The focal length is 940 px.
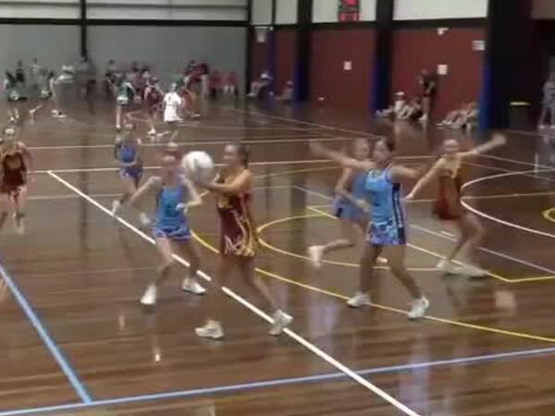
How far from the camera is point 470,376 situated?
878cm

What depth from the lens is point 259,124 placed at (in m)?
32.3

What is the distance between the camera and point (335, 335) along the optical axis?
9.82 m

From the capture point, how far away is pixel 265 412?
304 inches

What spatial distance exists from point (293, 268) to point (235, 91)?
35.8 metres

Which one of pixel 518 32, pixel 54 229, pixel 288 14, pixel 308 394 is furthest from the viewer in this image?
pixel 288 14

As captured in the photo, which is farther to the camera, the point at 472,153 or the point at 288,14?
the point at 288,14

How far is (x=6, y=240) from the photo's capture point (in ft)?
44.4

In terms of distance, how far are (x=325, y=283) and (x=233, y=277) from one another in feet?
3.76

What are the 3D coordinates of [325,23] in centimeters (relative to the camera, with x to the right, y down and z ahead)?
(203, -801, 4155)

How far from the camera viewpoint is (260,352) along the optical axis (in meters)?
9.20

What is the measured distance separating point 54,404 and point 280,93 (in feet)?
127

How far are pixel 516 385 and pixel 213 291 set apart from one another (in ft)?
10.3

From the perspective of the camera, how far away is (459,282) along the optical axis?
12.1 m

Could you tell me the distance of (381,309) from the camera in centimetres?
1084

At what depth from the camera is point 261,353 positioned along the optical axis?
30.1 feet

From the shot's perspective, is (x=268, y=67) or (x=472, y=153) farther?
(x=268, y=67)

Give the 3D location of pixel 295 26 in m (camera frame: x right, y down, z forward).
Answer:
(0.79, -8.27, 43.41)

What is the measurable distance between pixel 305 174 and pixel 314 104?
21.3 m

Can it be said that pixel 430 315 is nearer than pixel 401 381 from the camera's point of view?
No

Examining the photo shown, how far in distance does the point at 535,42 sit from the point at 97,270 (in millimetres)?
26158

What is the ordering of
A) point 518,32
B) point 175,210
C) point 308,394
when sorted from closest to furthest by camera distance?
point 308,394
point 175,210
point 518,32

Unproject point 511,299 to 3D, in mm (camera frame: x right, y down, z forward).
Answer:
(2705, 1062, 11455)
